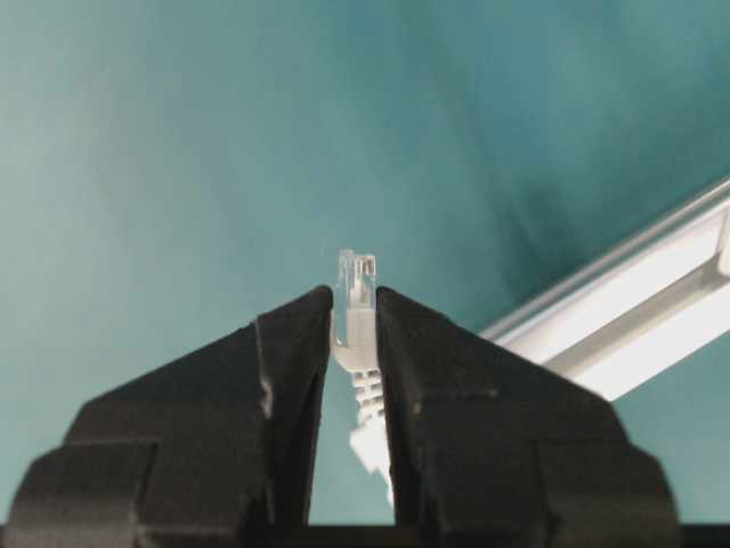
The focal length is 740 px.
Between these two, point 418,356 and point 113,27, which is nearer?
point 418,356

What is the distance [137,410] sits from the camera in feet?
0.263

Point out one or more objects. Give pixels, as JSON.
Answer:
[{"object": "clear glossy plastic plug", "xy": [357, 281]}]

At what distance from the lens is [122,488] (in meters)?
0.069

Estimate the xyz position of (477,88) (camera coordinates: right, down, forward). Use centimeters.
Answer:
(3.6, -6.0, 22.6)

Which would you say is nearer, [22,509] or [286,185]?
[22,509]

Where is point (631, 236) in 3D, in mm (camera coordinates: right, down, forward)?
(82, -14, 223)

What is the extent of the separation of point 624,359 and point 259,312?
0.373 feet

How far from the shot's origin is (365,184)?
9.20 inches

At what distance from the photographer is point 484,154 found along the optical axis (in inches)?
8.97

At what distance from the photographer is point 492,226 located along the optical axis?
0.230m

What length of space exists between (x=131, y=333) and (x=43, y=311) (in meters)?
0.032

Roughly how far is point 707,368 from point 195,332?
164 mm

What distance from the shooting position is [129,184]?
0.801 feet

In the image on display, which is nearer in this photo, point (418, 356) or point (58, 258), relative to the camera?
point (418, 356)

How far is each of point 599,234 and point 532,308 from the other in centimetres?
3.2

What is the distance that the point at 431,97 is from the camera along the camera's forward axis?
228 mm

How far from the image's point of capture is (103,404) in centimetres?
8.1
